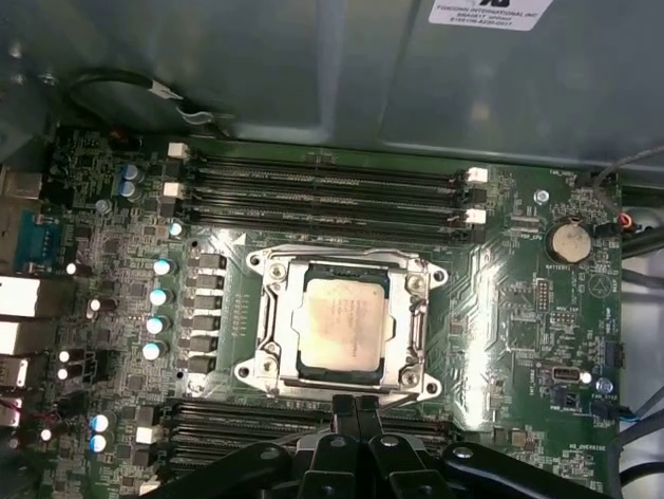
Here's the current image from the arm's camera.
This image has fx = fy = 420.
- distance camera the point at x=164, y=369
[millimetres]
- 207 millimetres.
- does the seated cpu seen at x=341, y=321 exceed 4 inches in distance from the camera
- Yes.
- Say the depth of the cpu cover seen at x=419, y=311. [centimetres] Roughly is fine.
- 21 centimetres.
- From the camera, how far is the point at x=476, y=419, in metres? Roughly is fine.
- 0.21 metres.
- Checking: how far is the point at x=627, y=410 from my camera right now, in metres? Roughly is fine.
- 0.19 metres.
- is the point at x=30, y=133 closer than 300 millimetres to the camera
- Yes.
